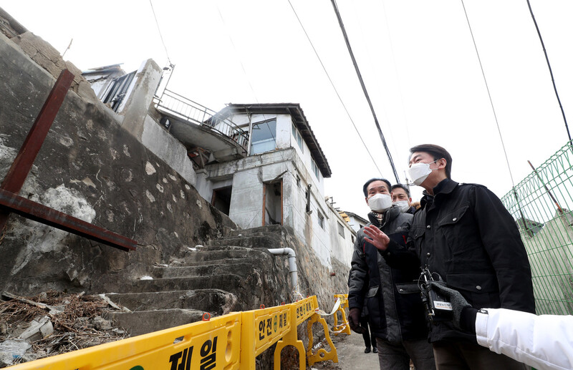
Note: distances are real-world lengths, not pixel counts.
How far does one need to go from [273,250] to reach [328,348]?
2.11m

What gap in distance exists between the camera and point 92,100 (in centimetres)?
346

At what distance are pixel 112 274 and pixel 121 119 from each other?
359cm

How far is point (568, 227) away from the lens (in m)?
2.08

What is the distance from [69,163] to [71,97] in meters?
0.94

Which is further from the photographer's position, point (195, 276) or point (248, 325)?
point (195, 276)

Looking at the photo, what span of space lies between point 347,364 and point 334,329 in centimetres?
266

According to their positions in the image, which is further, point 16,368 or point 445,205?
point 445,205

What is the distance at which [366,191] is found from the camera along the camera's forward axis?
8.43ft

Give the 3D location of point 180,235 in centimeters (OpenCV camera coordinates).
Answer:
(-182, 88, 425)

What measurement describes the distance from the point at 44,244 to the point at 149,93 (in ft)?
15.1

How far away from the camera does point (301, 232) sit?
7.70 m

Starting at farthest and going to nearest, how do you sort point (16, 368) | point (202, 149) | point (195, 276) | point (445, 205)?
point (202, 149), point (195, 276), point (445, 205), point (16, 368)

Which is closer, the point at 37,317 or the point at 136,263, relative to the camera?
the point at 37,317

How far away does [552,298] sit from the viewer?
2541 millimetres

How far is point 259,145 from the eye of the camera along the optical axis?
9.32 meters

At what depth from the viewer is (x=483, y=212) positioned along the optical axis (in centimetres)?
131

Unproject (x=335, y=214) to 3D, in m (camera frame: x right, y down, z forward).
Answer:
(2.69, 1.61, 13.53)

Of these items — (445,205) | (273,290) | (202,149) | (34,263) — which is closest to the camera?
(445,205)

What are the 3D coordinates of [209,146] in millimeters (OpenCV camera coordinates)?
(-2647, -1329, 8484)

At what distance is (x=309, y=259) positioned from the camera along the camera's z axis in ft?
24.4

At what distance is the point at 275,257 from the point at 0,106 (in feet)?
12.8

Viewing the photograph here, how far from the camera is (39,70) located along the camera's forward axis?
287 cm
